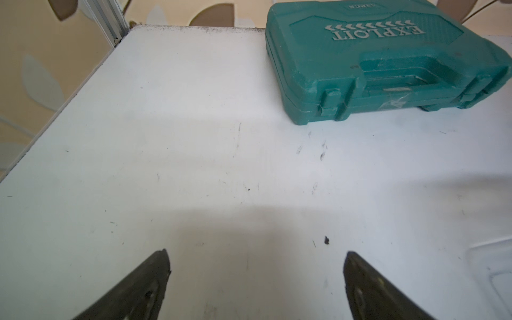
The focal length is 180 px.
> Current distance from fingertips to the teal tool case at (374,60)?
223 mm
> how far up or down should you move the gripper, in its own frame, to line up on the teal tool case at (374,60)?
up by 91 mm
